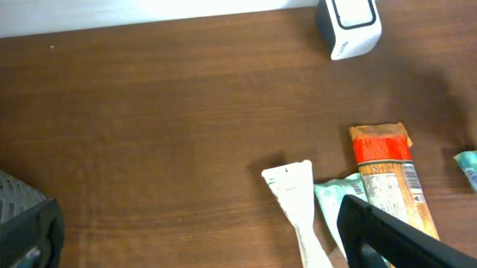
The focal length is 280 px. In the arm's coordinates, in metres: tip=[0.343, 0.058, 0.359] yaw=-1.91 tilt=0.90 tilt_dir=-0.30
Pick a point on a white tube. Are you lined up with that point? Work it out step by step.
White tube: pixel (288, 178)
Going straight down, the gripper lands at: (213, 238)
Gap right in the picture ~ 0.120 m
Gap up in the picture ~ 0.085 m
Picture right, in the arm's axes = (cos(yaw), sin(yaw)) = (cos(-1.91), sin(-1.91)) = (-0.333, -0.943)
Picture up, in the arm's axes = (-sin(yaw), cos(yaw)) = (0.943, -0.333)
Move = gap right * picture right + gap up * picture up = 0.120 * (-0.333, -0.943) + 0.085 * (0.943, -0.333) = (0.040, -0.141) m
Goal = tip + move = (0.343, 0.058) + (0.040, -0.141) = (0.383, -0.083) m
Distance to move = sqrt(0.040**2 + (-0.141)**2) = 0.147 m
Lined up (within 0.02 m)? 0.147 >= 0.02, so no
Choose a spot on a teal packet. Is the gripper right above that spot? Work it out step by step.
Teal packet: pixel (331, 191)
Going straight down, the gripper lands at: (213, 238)
Gap right in the picture ~ 0.184 m
Gap up in the picture ~ 0.066 m
Picture right, in the arm's axes = (cos(yaw), sin(yaw)) = (cos(-1.91), sin(-1.91)) = (-0.333, -0.943)
Picture up, in the arm's axes = (-sin(yaw), cos(yaw)) = (0.943, -0.333)
Move = gap right * picture right + gap up * picture up = 0.184 * (-0.333, -0.943) + 0.066 * (0.943, -0.333) = (0.001, -0.195) m
Goal = tip + move = (0.343, 0.058) + (0.001, -0.195) = (0.344, -0.137) m
Distance to move = sqrt(0.001**2 + (-0.195)**2) = 0.195 m
Lined up (within 0.02 m)? 0.195 >= 0.02, so no
